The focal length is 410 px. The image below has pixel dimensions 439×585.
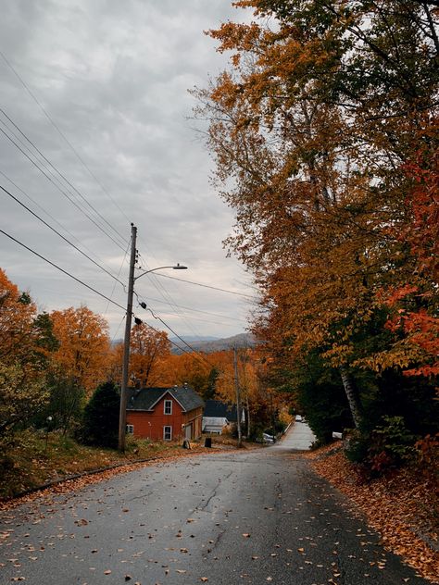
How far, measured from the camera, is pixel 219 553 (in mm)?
5688

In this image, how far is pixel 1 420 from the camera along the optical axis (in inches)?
404

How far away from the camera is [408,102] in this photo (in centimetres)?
767

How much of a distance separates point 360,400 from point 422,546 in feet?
36.0

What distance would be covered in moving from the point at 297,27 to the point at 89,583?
8817 millimetres

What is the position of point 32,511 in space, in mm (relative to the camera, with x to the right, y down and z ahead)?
(-3592, 4216, 7887)

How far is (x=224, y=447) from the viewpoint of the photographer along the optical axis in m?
36.6

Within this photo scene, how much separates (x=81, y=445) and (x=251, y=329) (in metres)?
10.3

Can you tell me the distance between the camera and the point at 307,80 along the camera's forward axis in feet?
24.5

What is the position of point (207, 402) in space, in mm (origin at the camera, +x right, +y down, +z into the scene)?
(-2078, 19703, 73562)

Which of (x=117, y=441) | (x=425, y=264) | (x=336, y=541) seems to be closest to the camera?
(x=425, y=264)

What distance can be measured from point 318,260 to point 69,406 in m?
18.9

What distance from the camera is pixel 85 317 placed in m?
42.3

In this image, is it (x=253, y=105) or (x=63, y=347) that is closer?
(x=253, y=105)

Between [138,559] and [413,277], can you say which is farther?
[413,277]

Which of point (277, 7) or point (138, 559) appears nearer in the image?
point (138, 559)

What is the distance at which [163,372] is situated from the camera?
55.3 meters

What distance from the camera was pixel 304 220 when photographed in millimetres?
11523

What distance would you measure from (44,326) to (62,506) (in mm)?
32307

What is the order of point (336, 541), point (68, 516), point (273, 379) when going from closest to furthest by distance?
1. point (336, 541)
2. point (68, 516)
3. point (273, 379)

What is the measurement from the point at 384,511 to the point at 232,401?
158 feet

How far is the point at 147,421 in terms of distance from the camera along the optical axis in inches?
1844

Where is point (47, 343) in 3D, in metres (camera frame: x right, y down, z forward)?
(-15.33, 4.59, 36.56)
